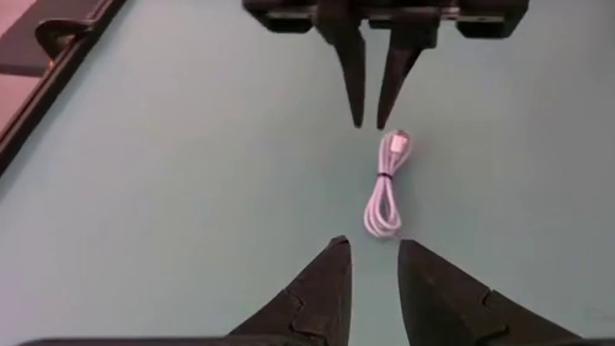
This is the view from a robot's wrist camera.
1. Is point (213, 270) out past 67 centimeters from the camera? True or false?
False
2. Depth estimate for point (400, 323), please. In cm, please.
29.8 centimeters
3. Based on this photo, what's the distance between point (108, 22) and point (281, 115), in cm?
33.3 centimeters
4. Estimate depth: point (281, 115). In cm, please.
44.1 centimeters
